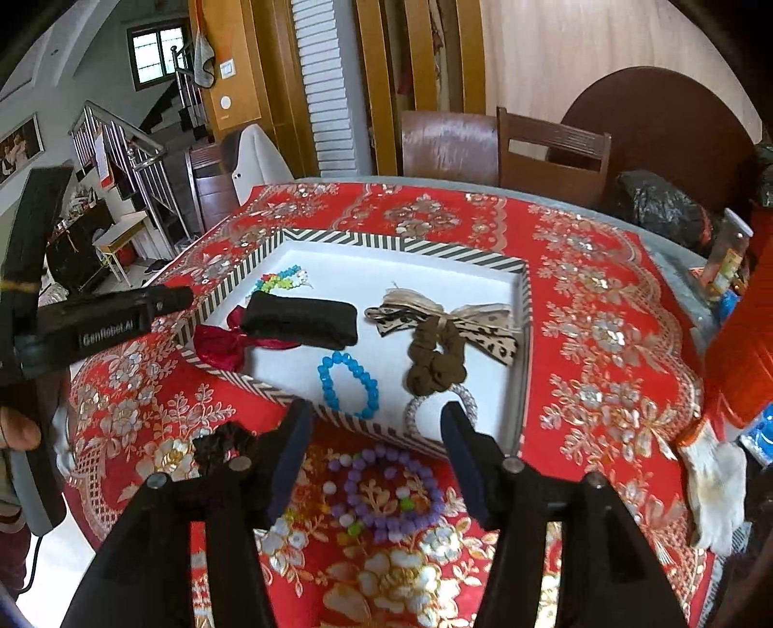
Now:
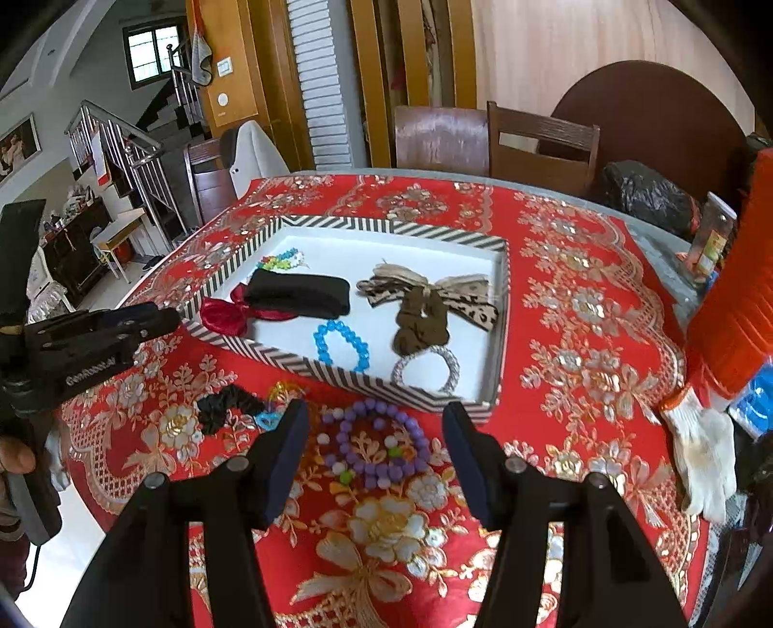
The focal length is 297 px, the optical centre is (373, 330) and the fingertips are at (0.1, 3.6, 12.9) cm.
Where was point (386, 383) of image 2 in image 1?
[398, 431]
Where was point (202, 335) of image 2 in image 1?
[198, 363]
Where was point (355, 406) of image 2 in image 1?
[364, 454]
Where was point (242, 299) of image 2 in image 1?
[239, 327]
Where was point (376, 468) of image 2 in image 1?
[386, 521]
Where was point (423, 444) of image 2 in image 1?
[437, 495]
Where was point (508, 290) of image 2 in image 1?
[530, 321]
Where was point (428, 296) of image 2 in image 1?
[443, 327]
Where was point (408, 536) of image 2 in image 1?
[419, 588]
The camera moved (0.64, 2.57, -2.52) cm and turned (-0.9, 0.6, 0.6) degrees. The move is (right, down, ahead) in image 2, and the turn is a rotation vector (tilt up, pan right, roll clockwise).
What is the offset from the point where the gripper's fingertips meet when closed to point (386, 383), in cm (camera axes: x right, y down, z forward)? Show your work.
Match in image 1: (398, 431)
Lens distortion: too large to triangulate
Depth ≈ 20.5 cm
Right of the camera = (x - centre x) · depth / focal length = (386 - 373) · 20.5 / 297 = 0.9 cm
Down from the camera = (y - centre y) · depth / focal length = (383 - 330) · 20.5 / 297 = 3.7 cm
From the fingertips = (right, down, depth) - fingertips = (0.9, 3.7, 20.5) - (0.1, 3.6, 12.9) = (0.8, 0.1, 7.6) cm
If I closed now, would that point be between the fingertips? no
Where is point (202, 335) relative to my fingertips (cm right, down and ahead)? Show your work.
Match in image 1: (198, 363)
Lens distortion: too large to triangulate
Depth ≈ 28.5 cm
Right of the camera ≈ -18.6 cm
Down from the camera ≈ 0.6 cm
From the fingertips = (right, down, depth) - fingertips = (-18.6, 0.6, 28.5) - (0.1, 3.6, 12.9) = (-18.7, -3.0, 15.6) cm
If I closed now, would that point be between the fingertips? no
